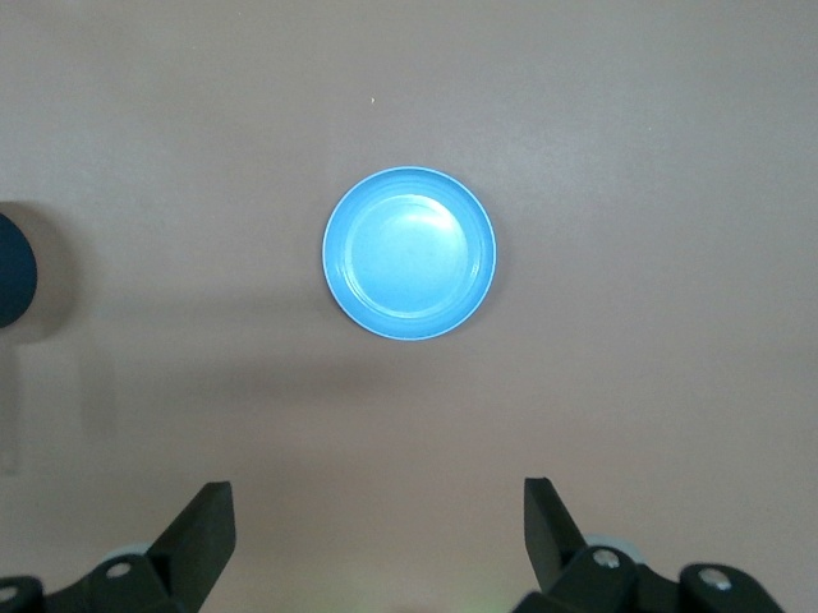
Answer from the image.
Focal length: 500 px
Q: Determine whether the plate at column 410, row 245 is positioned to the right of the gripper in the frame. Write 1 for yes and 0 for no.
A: 1
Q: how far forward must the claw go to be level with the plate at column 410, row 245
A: Roughly 0.418 meters ahead of the tips.
